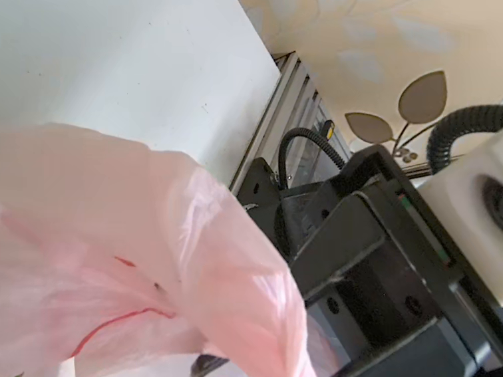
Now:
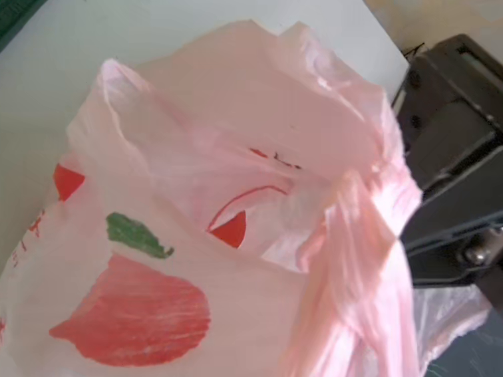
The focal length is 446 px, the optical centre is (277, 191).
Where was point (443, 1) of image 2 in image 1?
[316, 15]
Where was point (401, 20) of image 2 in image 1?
[274, 25]
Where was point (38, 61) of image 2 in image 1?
out of view
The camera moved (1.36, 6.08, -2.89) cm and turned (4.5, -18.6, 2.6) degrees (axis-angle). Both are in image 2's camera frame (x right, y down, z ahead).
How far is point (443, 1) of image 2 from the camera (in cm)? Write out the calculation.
Same point in image 1: (316, 15)
Lens distortion: small, but non-square pixels can throw off triangulation
Estimated depth ≈ 65.5 cm
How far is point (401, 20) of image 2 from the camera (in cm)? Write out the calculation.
Same point in image 1: (274, 25)
Lens distortion: small, but non-square pixels can throw off triangulation
Estimated depth ≈ 70.2 cm
